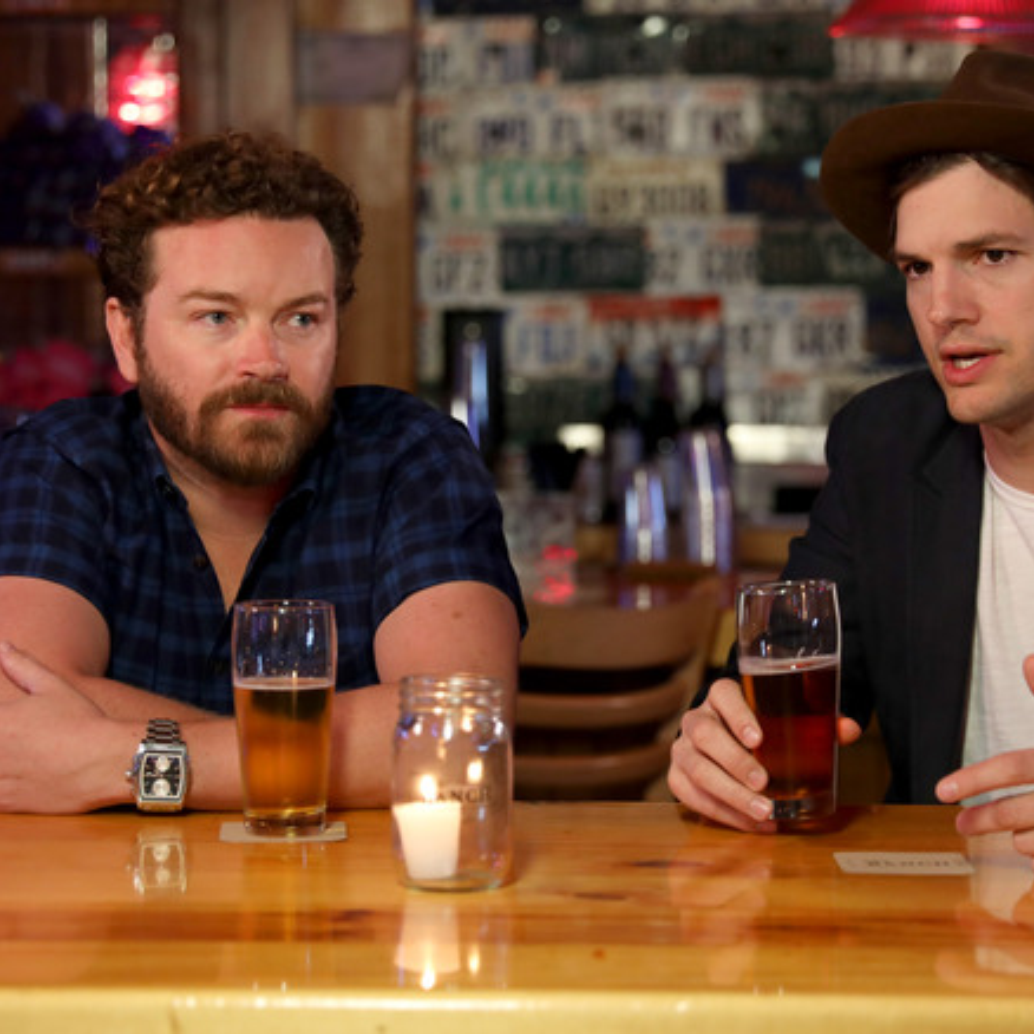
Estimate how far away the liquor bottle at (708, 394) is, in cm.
482.4
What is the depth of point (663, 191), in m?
5.645
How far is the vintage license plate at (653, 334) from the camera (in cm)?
564.8
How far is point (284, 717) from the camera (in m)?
1.559
